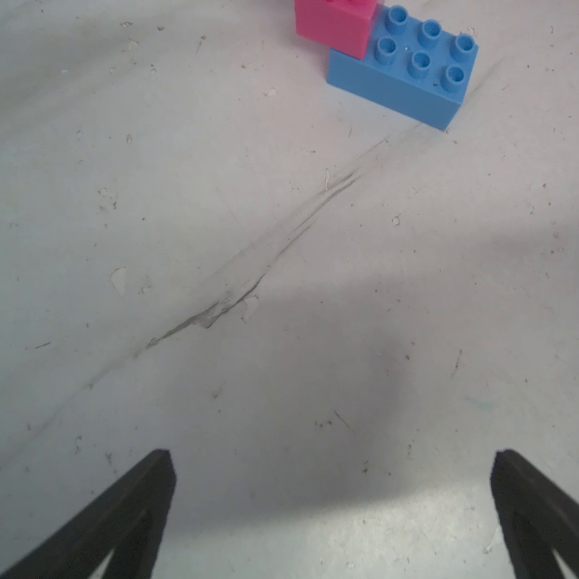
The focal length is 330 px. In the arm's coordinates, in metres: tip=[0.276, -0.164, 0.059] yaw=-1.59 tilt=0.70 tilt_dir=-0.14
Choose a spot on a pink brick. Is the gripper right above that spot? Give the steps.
Pink brick: at (336, 22)
Going straight down, the gripper lands at: (327, 438)
Error right in the image ≈ 0.000 m
Error up in the image ≈ 0.153 m
Image right, in the arm's axes = (cos(yaw), sin(yaw)) = (cos(-1.59), sin(-1.59)) = (-0.019, -1.000)
Image up, in the arm's axes = (-sin(yaw), cos(yaw)) = (1.000, -0.019)
Move = error right × image right + error up × image up = 0.000 × (-0.019, -1.000) + 0.153 × (1.000, -0.019) = (0.153, -0.003) m
Target = tip + move = (0.276, -0.164) + (0.153, -0.003) = (0.429, -0.167) m
Distance to move = √(0.153² + (-0.003)²) = 0.153 m
Lined up (within 0.02 m)? 0.153 ≥ 0.02, so no
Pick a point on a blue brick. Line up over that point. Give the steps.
Blue brick: at (413, 71)
Going straight down, the gripper lands at: (327, 438)
Error right in the image ≈ 0.035 m
Error up in the image ≈ 0.145 m
Image right, in the arm's axes = (cos(yaw), sin(yaw)) = (cos(-1.59), sin(-1.59)) = (-0.019, -1.000)
Image up, in the arm's axes = (-sin(yaw), cos(yaw)) = (1.000, -0.019)
Move = error right × image right + error up × image up = 0.035 × (-0.019, -1.000) + 0.145 × (1.000, -0.019) = (0.144, -0.038) m
Target = tip + move = (0.276, -0.164) + (0.144, -0.038) = (0.420, -0.202) m
Distance to move = √(0.144² + (-0.038)²) = 0.149 m
Already lined up (within 0.02 m)? 0.149 ≥ 0.02, so no
